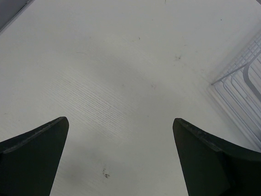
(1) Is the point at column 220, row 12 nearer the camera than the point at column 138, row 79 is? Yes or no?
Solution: no
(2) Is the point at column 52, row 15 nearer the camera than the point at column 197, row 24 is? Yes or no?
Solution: yes
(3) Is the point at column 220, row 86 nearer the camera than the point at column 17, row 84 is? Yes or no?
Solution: no
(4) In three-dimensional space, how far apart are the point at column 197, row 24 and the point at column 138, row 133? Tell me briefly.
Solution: 281 mm or so.
